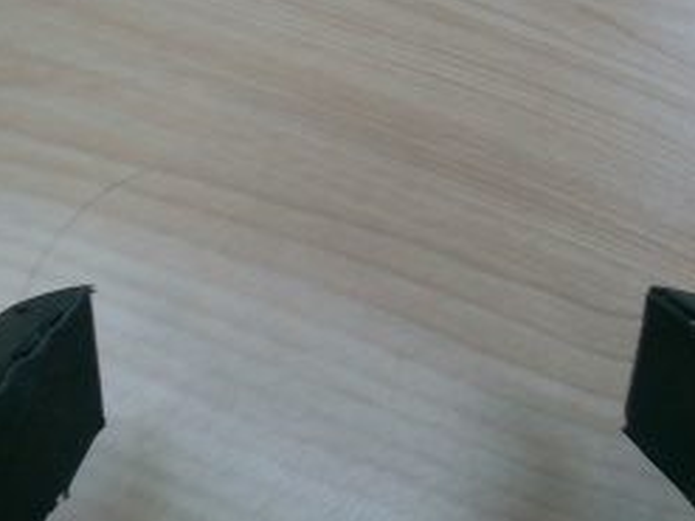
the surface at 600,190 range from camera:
147 millimeters.
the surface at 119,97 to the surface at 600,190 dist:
119 millimeters.
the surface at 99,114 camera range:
148 millimeters.
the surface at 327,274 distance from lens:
129 millimeters.
